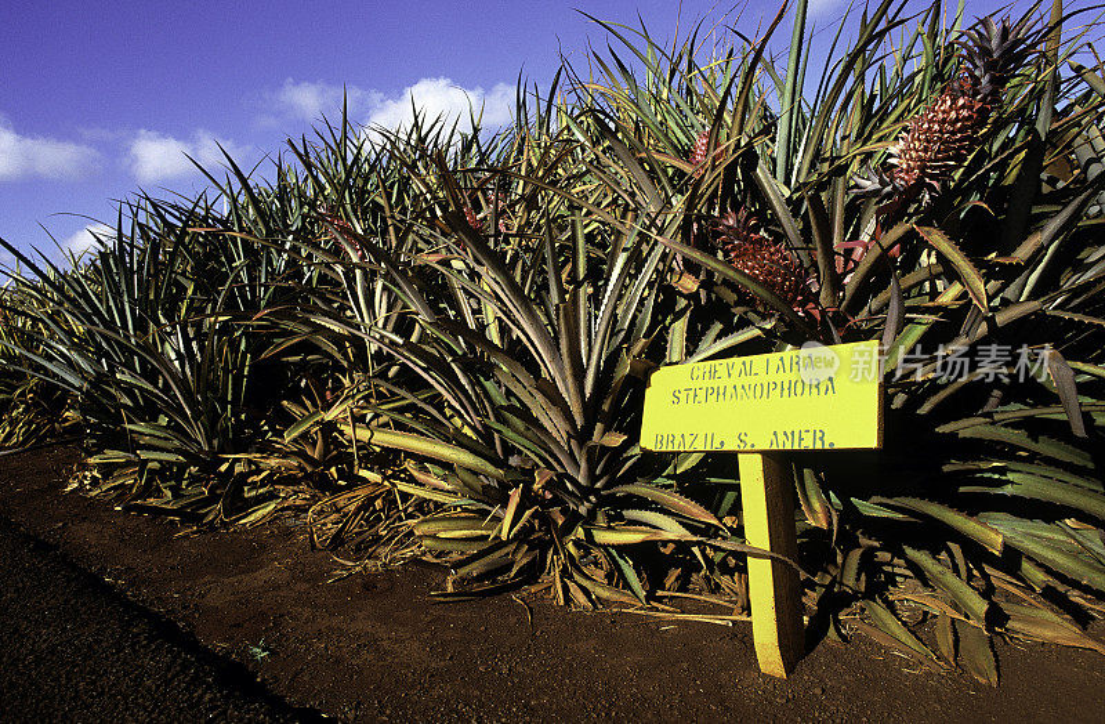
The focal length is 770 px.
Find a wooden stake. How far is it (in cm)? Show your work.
Pixel: (768, 571)
Opposite edges: (763, 455), (782, 676)
Span in pixels = sqrt((782 - 763)^2 + (676 - 455)^2) = 222 px
Actual span: about 38.9 cm
Distance = focal length * actual span / span in pixels = 770 * 38.9 / 222 = 134.9 cm
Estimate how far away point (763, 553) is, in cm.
132.0
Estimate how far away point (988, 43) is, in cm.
130.9
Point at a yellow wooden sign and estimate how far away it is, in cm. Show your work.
Pixel: (763, 435)
Opposite edges: (768, 673), (771, 355)
Span in pixels = sqrt((771 - 768)^2 + (673 - 355)^2) = 318 px
Actual span: about 55.1 cm
Distance = focal length * actual span / span in pixels = 770 * 55.1 / 318 = 133.4 cm
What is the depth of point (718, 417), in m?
1.355
